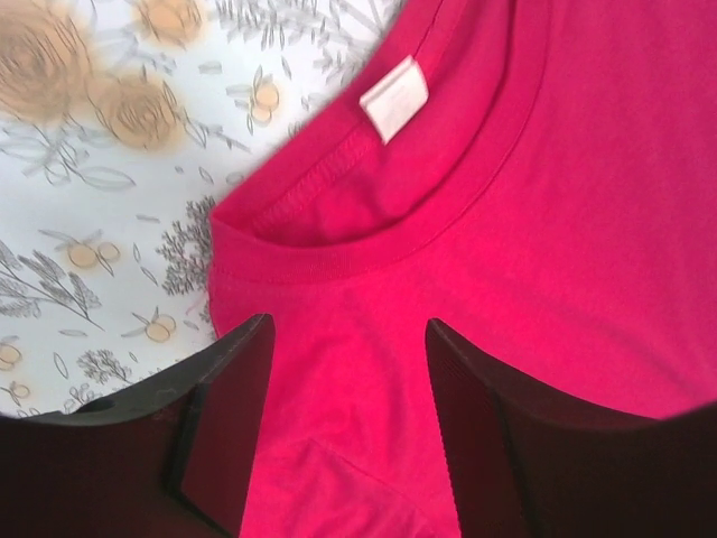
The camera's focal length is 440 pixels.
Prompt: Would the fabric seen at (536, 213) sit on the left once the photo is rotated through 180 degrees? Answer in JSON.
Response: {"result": "yes"}

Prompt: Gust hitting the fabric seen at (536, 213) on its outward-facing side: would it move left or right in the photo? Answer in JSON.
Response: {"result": "left"}

